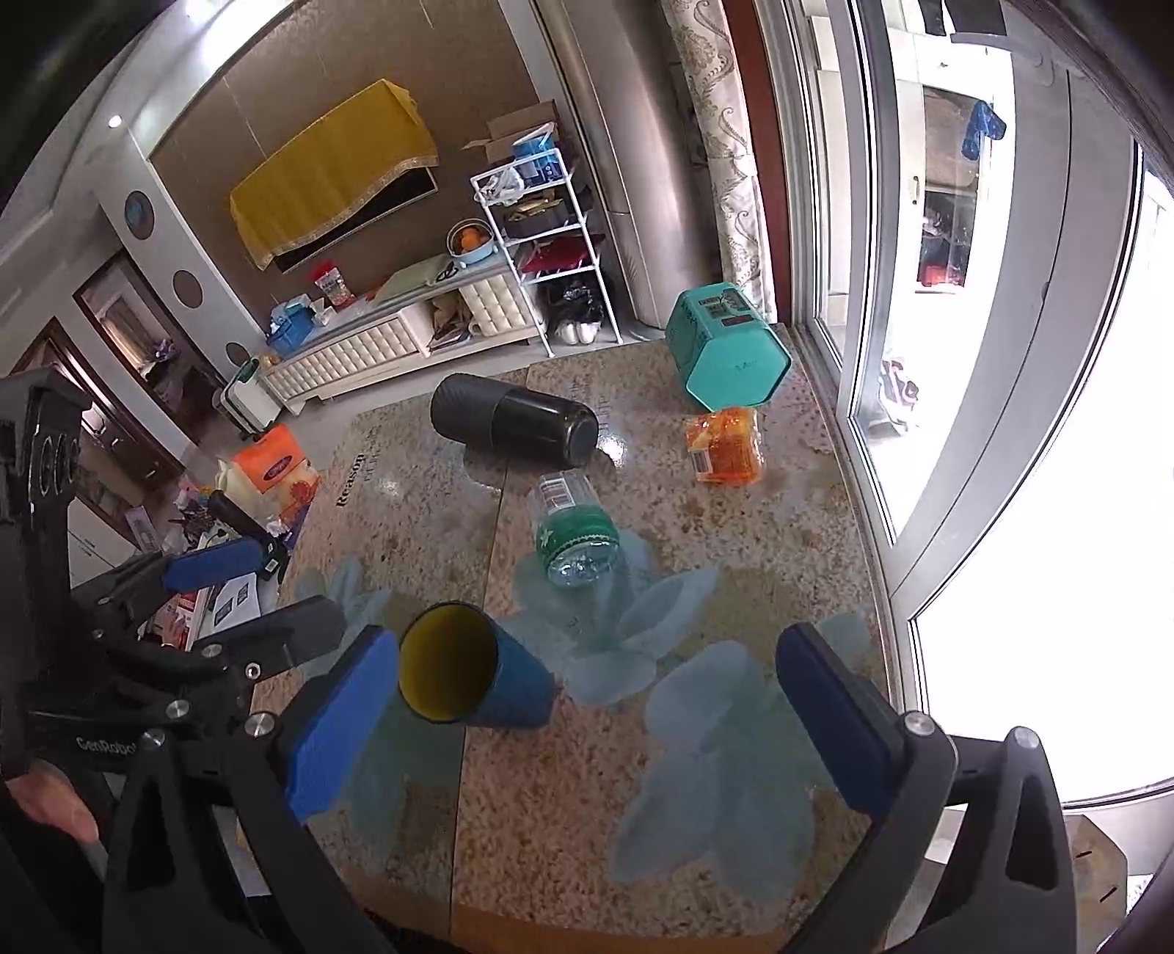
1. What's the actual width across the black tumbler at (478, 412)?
3 in
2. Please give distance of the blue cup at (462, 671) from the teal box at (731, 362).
13 in
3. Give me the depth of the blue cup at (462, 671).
11 in
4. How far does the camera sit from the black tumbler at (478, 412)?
17 in
